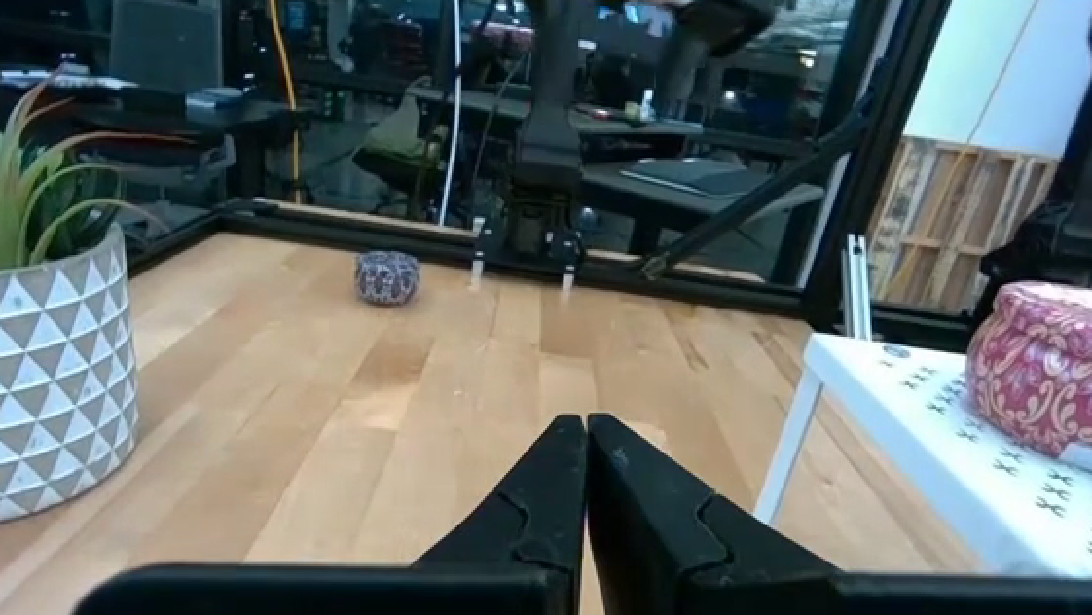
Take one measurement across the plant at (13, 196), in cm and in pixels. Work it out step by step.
True size ≈ 7.4 cm
Endpoints: (8, 266), (21, 98)
Size in the image = sqrt((21 - 8)^2 + (266 - 98)^2) = 169 px
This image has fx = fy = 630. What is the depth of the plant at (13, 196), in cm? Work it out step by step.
Distance = focal length * true size / size in the image = 630 * 7.4 / 169 = 27.6 cm
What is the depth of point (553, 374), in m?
0.541
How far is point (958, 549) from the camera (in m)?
0.400
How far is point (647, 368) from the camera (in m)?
0.578
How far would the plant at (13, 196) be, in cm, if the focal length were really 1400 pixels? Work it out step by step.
Distance = focal length * true size / size in the image = 1400 * 7.4 / 169 = 61.3 cm
